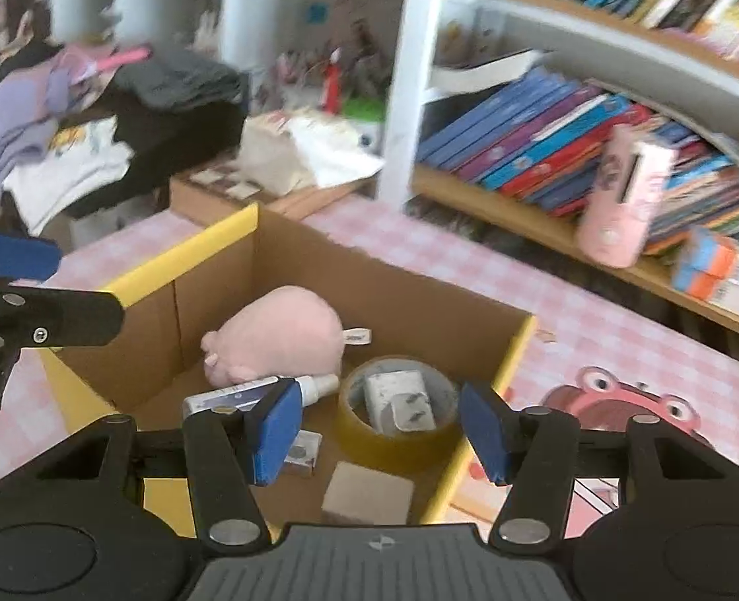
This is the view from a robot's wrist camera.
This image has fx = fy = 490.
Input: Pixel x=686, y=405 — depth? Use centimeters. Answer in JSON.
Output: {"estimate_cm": 42.7}
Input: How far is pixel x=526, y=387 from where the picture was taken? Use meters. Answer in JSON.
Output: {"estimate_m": 0.431}
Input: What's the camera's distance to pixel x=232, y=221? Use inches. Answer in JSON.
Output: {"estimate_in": 14.5}
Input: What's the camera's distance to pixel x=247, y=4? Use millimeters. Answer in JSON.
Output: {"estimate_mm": 773}
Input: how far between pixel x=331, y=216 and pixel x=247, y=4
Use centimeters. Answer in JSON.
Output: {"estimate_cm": 48.7}
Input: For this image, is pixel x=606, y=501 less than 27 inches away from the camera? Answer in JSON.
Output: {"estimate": true}
